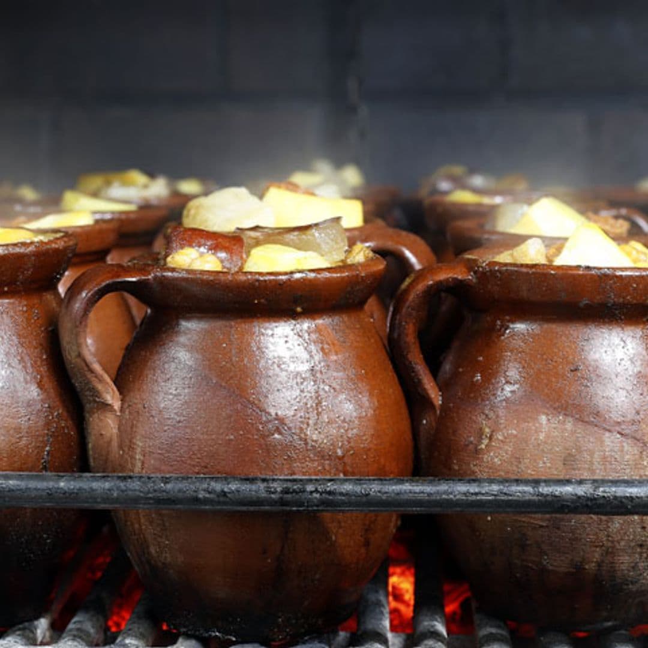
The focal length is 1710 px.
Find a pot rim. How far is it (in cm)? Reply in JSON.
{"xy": [256, 288], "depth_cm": 69.6}
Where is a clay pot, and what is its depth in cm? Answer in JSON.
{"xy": [246, 423], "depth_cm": 70.4}
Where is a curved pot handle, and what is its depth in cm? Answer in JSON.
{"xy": [83, 357], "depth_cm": 71.9}
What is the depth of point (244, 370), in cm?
70.7
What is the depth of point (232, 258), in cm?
72.7
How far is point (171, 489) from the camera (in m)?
0.649
